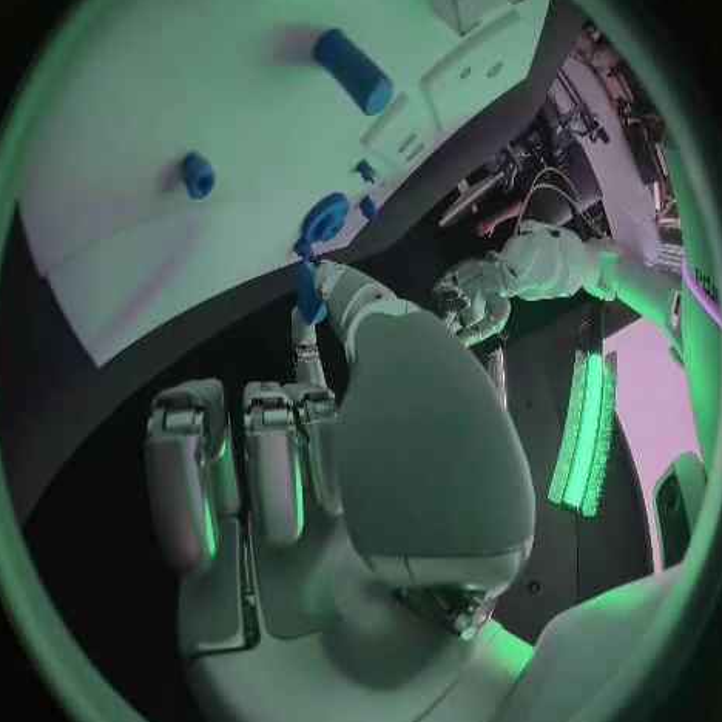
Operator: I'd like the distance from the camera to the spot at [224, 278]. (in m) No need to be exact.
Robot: roughly 0.17 meters
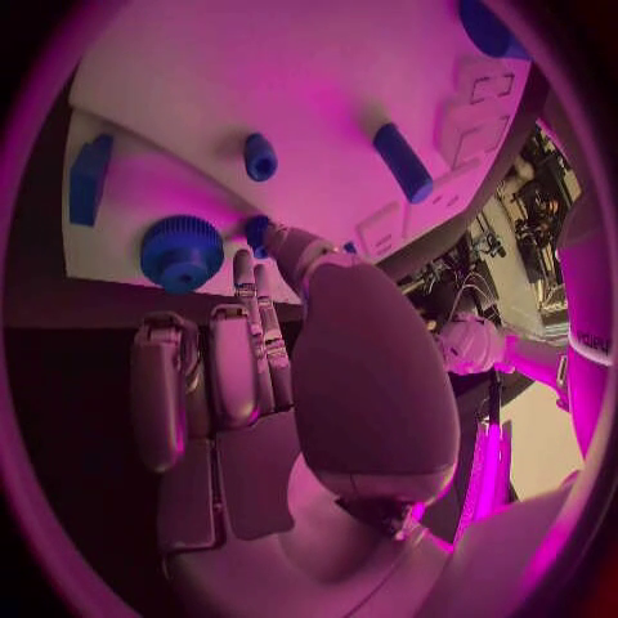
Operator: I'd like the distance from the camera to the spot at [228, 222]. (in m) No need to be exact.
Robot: roughly 0.10 meters
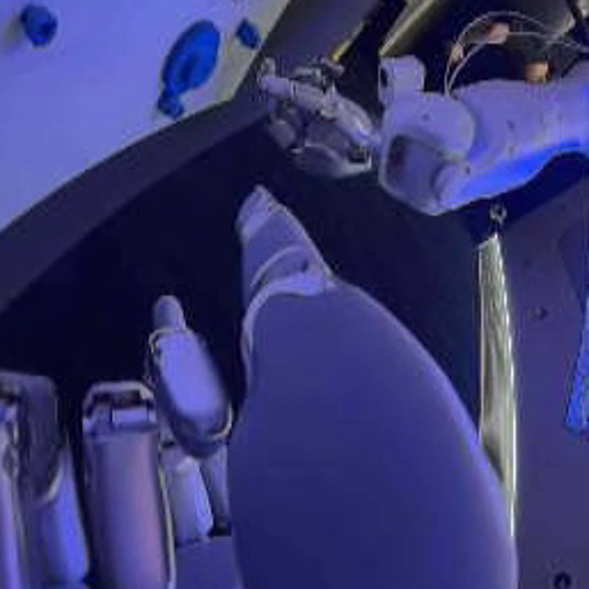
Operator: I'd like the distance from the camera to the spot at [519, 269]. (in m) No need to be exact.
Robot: roughly 2.21 meters
